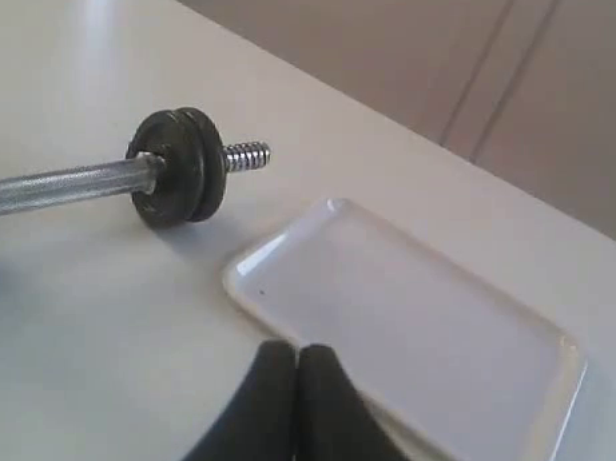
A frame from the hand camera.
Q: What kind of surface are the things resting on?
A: A plain, pale flat surface
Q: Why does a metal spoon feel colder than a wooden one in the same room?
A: Metal conducts heat away from your hand faster than wood does.
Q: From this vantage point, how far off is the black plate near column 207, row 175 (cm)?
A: 48.0 cm.
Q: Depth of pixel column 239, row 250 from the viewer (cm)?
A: 53.0 cm.
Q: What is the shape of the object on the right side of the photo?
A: Rectangular with rounded corners
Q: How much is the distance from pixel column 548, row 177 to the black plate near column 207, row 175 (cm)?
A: 72.1 cm.
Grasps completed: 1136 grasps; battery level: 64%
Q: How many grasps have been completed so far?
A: 1136 grasps have been completed.
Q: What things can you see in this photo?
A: There is a dumbbell with black weights and a metal bar, a shallow white tray, and the dark gripper at the bottom edge.
